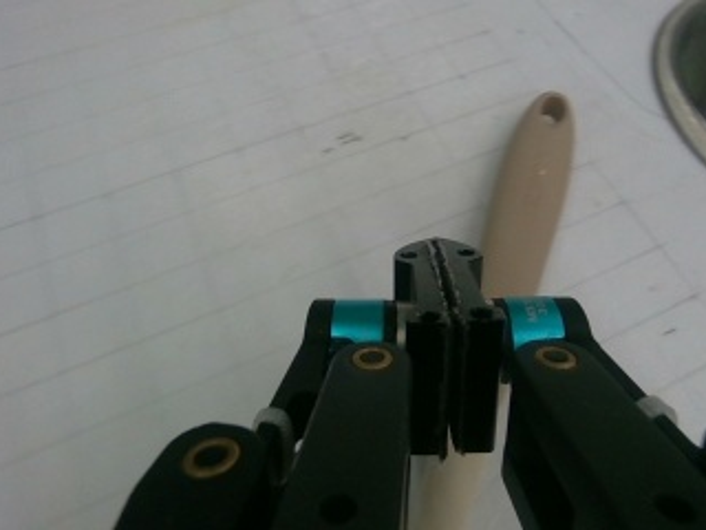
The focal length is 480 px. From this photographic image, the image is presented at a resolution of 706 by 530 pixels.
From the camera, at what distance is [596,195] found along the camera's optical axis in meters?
0.166

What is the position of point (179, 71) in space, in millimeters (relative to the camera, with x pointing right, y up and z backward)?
(-71, 80, -201)

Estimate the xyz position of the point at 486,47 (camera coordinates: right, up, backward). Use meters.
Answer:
(0.057, 0.093, -0.201)

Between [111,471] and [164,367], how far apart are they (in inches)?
1.18

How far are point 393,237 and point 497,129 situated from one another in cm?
6.3

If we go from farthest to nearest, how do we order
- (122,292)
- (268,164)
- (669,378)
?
(268,164)
(122,292)
(669,378)

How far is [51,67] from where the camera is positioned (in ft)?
0.674

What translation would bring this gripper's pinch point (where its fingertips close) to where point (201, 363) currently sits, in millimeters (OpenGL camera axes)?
(-61, -23, -34)

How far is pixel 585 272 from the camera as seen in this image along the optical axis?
0.501ft

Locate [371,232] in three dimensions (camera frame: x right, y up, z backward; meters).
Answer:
(0.007, 0.011, -0.163)

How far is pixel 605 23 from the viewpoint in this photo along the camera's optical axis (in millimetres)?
206

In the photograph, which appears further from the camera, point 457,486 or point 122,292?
point 122,292

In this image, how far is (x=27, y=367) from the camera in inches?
5.84

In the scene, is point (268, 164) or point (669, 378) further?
point (268, 164)

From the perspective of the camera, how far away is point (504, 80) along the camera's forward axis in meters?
0.192

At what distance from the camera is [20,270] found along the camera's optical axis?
0.163 m

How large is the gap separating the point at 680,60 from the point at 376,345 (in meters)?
0.204

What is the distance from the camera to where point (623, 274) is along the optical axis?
0.152 m

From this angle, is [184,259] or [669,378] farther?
[184,259]

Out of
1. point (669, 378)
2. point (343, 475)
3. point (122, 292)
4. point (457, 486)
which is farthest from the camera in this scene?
point (122, 292)

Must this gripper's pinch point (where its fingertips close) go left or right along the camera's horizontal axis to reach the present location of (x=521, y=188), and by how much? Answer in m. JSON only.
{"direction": "right", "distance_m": 0.042}

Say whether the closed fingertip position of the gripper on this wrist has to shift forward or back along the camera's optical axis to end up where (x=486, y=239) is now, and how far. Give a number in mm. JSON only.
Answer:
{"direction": "forward", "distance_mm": 44}

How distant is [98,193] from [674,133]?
0.216 meters

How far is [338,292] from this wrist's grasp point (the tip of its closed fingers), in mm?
47

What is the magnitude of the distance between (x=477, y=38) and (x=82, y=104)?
0.164 meters

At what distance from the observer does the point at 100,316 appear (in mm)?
154

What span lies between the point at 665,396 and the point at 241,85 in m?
0.187
